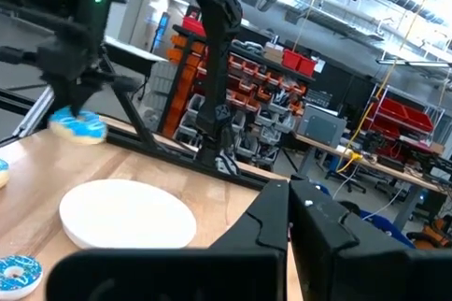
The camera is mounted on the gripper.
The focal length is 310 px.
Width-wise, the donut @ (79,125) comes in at 50 millimetres.
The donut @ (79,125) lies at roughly 454 millimetres from the camera.
